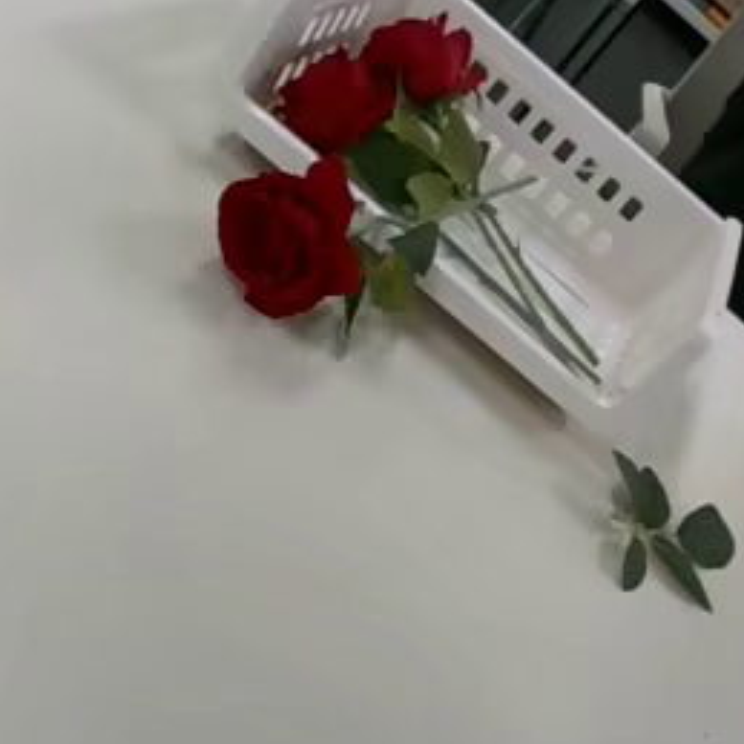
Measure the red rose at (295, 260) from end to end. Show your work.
Real size ≈ 8.1 cm
Edges: (273, 172), (308, 311)
Size in the image = √((308 − 273)² + (311 − 172)²) = 143 px
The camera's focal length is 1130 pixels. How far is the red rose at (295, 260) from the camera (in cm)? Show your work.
Depth = focal length × real size ÷ size in the image = 1130 × 8.1 ÷ 143 = 64.0 cm
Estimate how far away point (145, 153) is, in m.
0.690
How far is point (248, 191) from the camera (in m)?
0.630
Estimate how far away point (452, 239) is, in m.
0.847
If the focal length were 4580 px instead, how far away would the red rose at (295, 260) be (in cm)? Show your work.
Depth = focal length × real size ÷ size in the image = 4580 × 8.1 ÷ 143 = 259.4 cm
